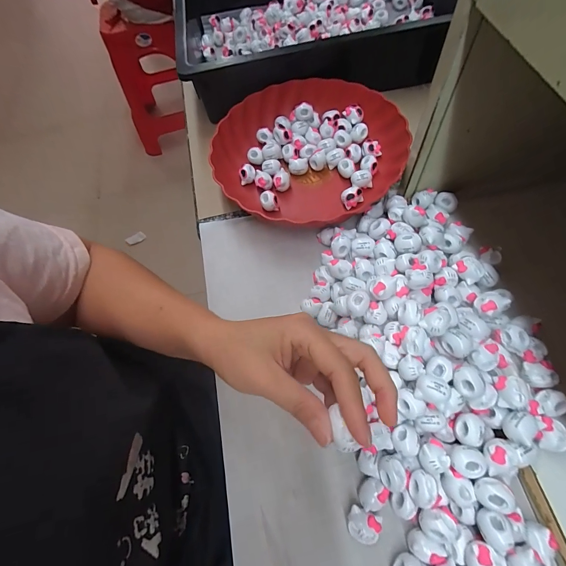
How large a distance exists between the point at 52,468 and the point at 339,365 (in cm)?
17.4

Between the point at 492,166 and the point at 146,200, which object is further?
the point at 146,200

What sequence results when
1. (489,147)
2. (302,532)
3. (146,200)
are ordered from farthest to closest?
(146,200) → (489,147) → (302,532)

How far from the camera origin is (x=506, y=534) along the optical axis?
0.223 m

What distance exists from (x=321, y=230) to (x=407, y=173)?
0.115 meters

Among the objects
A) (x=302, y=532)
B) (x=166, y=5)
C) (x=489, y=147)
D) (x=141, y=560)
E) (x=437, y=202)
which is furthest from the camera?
(x=166, y=5)

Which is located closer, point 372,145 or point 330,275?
point 330,275

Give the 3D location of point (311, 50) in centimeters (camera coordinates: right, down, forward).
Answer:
(3.8, -30.1, 41.2)

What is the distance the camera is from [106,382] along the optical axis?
0.223 meters

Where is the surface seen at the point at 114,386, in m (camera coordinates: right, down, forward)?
(-0.121, 0.075, 0.228)

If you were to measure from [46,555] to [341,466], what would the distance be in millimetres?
211

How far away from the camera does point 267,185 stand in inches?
16.29

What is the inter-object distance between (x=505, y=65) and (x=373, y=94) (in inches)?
8.29

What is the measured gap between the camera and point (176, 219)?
1.678m

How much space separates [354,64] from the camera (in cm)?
44.0

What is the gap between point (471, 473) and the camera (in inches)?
9.55

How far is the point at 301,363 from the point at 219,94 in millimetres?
458

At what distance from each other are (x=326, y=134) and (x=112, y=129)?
1.616 metres

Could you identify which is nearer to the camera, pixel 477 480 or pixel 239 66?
pixel 477 480

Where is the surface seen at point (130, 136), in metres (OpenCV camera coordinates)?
(-0.761, -0.730, 1.577)

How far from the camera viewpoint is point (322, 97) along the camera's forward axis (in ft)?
1.461

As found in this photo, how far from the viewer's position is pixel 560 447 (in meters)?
0.245

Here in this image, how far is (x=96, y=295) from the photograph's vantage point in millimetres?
276
